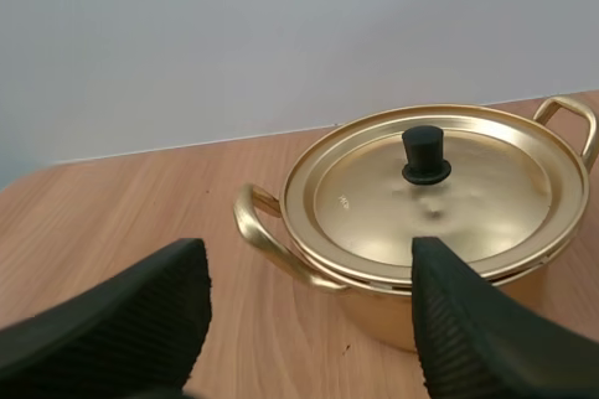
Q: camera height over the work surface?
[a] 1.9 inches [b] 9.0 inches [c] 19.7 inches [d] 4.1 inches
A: b
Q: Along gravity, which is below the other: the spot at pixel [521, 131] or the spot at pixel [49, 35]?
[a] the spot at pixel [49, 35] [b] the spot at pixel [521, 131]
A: b
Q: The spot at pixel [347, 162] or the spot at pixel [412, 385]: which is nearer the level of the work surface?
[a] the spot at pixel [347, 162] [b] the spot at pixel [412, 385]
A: b
